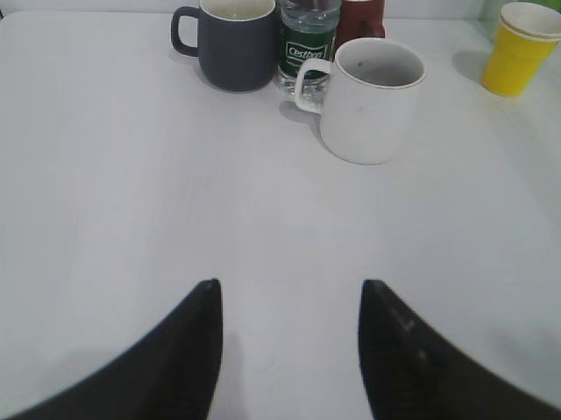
### How much reach is still needed along the approach axis to get level with the white cup located at (366, 109)? Use meters.
0.273 m.

### To grab the bottle located at (308, 25), do I steer left or right?
Right.

### Is the white cup located at (366, 109) left or right of the gripper, and by how much? Use meters.
Right 0.069 m.

### depth from camera for the bottle located at (308, 25)
Use meters.
0.422 m.

